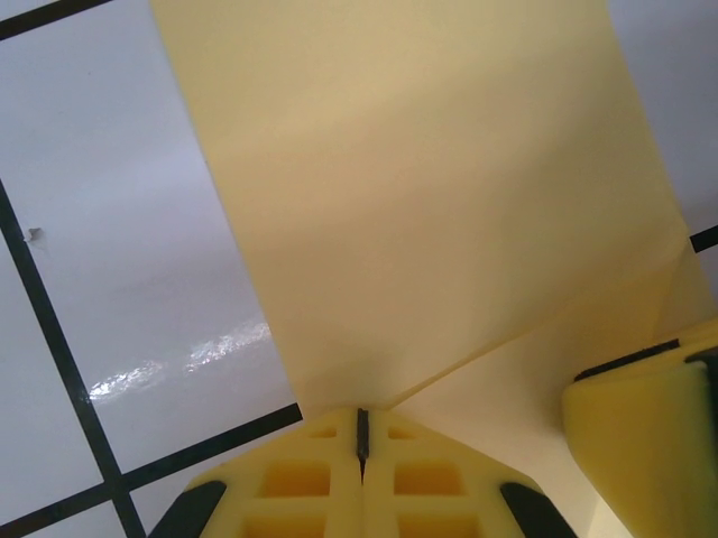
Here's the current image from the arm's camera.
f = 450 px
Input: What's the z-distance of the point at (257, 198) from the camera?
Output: That's 96 millimetres.
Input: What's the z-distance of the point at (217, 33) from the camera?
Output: That's 97 millimetres.
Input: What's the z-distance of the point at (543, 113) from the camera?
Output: That's 99 millimetres.
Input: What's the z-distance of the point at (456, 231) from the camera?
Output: That's 98 millimetres.
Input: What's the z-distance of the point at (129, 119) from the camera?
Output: That's 95 millimetres.
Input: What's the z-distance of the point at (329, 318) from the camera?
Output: That's 96 millimetres.
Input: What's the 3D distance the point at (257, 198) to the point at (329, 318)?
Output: It comes to 30 millimetres.
